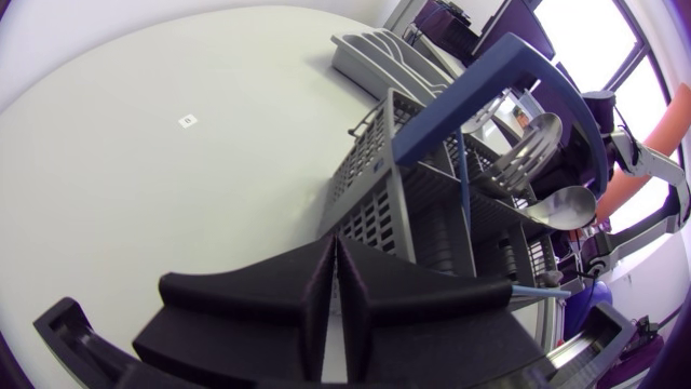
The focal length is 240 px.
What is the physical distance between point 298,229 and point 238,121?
135 mm

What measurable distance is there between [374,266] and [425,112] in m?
0.083

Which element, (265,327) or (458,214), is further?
(458,214)

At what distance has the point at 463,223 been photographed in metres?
0.146

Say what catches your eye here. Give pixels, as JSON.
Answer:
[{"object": "shiny metal fork", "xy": [530, 146]}]

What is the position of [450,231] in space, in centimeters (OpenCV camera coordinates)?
(8.0, 3.8, 15.3)

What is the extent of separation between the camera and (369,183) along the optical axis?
145mm

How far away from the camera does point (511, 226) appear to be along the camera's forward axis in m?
0.191

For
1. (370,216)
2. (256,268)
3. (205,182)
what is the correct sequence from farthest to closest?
1. (205,182)
2. (370,216)
3. (256,268)

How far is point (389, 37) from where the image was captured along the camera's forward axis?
0.546 metres

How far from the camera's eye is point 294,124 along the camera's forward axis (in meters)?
0.282

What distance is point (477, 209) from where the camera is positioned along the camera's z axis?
178mm

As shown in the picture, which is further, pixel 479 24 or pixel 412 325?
pixel 479 24

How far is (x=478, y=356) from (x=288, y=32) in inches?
20.50

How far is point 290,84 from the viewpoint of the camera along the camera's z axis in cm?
32.5

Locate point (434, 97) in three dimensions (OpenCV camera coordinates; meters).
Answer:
(0.183, -0.145, 0.410)

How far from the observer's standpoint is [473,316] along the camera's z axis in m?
0.037

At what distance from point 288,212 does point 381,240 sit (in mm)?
114
